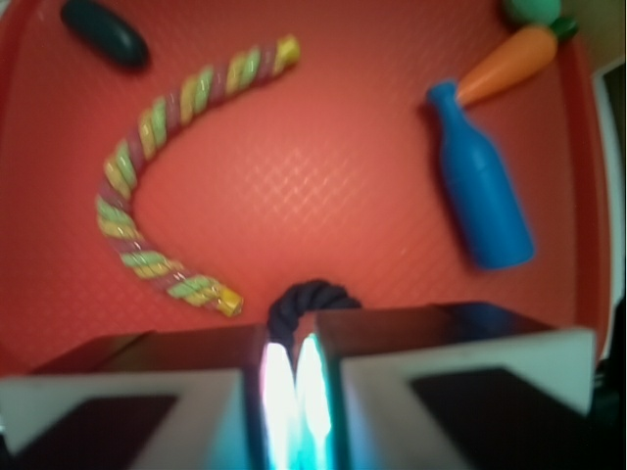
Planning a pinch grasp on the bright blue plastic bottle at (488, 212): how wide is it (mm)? roughly 30 millimetres
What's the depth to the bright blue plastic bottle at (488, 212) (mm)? roughly 163 millimetres
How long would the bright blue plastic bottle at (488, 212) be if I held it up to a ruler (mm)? roughly 105 millimetres
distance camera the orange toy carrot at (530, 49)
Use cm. roughly 17.8 centimetres
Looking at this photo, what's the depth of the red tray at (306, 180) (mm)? roughly 181 millimetres
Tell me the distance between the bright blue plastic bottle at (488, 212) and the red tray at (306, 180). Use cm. roughly 9.7 centimetres
